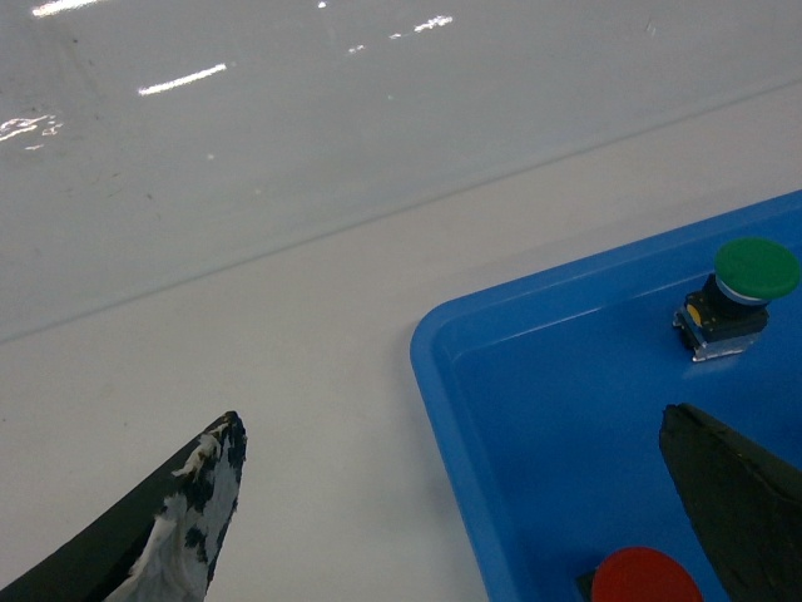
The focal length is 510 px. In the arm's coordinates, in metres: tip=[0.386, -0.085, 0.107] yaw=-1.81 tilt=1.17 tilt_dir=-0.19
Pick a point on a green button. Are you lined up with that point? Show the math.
Green button: at (758, 269)
Where the gripper would land, going straight down: (484, 571)
Offset right in the image: about 0.151 m
Offset up in the image: about 0.122 m
Image right, in the arm's axes = (cos(yaw), sin(yaw)) = (cos(-1.81), sin(-1.81)) = (-0.237, -0.972)
Image up, in the arm's axes = (-sin(yaw), cos(yaw)) = (0.972, -0.237)
Move = offset right * image right + offset up * image up = 0.151 * (-0.237, -0.972) + 0.122 * (0.972, -0.237) = (0.083, -0.176) m
Goal = tip + move = (0.386, -0.085) + (0.083, -0.176) = (0.469, -0.261) m
Length of the move = sqrt(0.083^2 + (-0.176)^2) = 0.195 m
Lined up (within 0.02 m)? 0.195 >= 0.02, so no
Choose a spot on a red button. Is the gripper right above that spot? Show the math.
Red button: at (639, 573)
Where the gripper would land, going straight down: (484, 571)
Offset right in the image: about 0.058 m
Offset up in the image: about -0.011 m
Image right, in the arm's axes = (cos(yaw), sin(yaw)) = (cos(-1.81), sin(-1.81)) = (-0.237, -0.972)
Image up, in the arm's axes = (-sin(yaw), cos(yaw)) = (0.972, -0.237)
Move = offset right * image right + offset up * image up = 0.058 * (-0.237, -0.972) + (-0.011) * (0.972, -0.237) = (-0.024, -0.054) m
Goal = tip + move = (0.386, -0.085) + (-0.024, -0.054) = (0.362, -0.139) m
Length of the move = sqrt((-0.024)^2 + (-0.054)^2) = 0.059 m
Lined up (within 0.02 m)? 0.059 >= 0.02, so no
